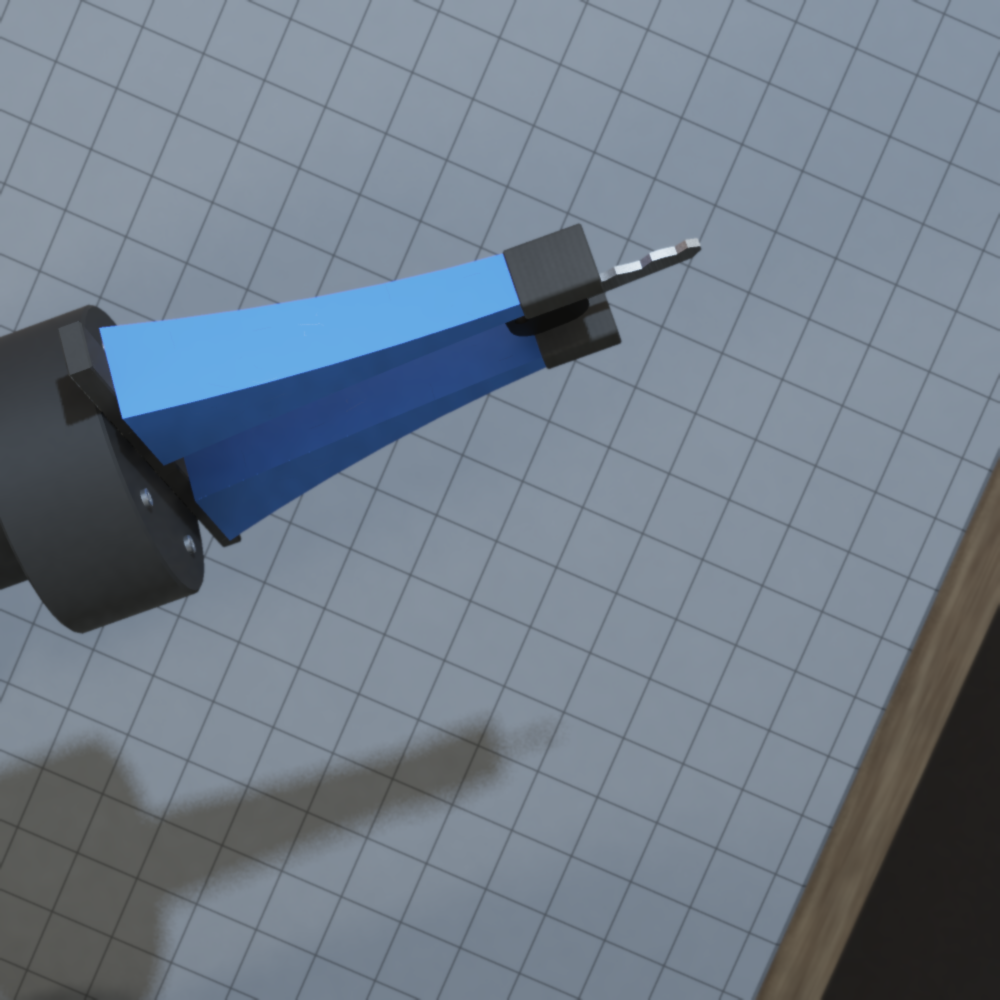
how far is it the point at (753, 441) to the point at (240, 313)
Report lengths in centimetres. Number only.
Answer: 34.2
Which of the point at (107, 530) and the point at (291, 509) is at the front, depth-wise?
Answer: point at (107, 530)
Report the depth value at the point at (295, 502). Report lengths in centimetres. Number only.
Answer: 87.2
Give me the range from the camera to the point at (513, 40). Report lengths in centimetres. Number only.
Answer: 86.1
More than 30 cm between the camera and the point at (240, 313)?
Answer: yes
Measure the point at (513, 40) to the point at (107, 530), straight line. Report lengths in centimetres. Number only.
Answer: 36.3
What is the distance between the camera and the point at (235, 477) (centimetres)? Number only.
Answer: 60.2
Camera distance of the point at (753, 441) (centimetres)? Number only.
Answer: 87.0
